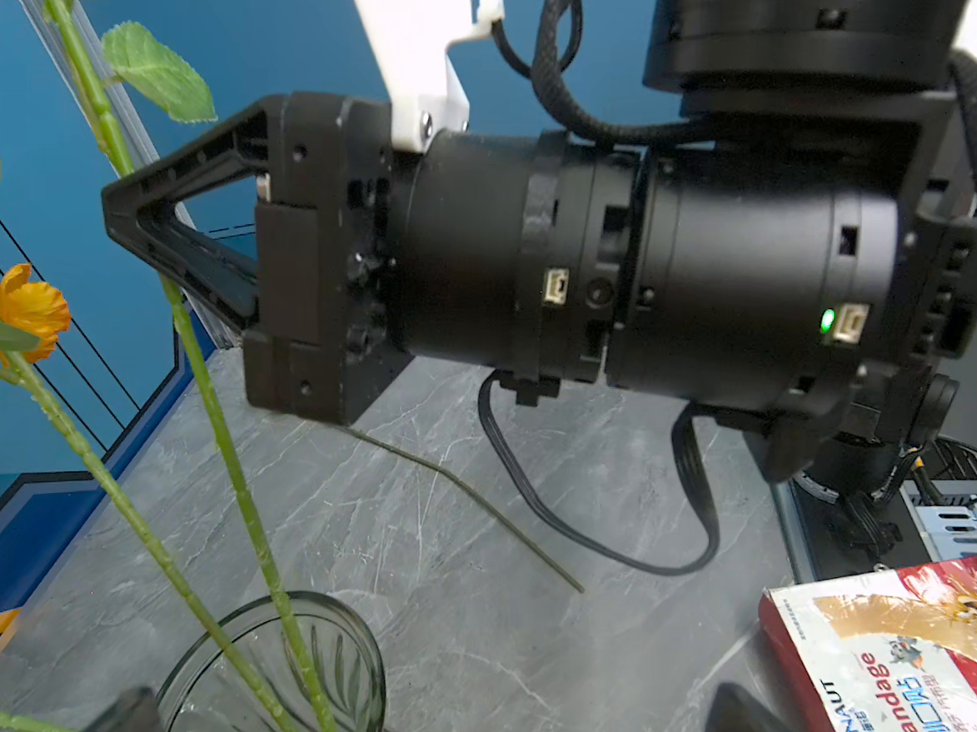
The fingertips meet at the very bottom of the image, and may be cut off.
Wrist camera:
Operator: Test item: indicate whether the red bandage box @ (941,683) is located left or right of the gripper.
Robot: right
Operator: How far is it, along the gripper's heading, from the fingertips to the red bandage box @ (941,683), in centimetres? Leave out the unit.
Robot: 14.4
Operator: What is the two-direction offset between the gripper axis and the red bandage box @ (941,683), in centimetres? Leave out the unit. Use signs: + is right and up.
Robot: 28.0, -18.1
